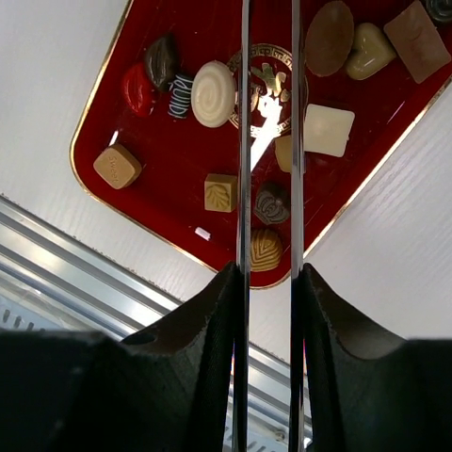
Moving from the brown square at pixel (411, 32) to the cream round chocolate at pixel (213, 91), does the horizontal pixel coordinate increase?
no
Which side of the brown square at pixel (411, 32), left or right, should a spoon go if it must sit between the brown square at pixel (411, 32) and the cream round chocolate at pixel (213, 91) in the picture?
left
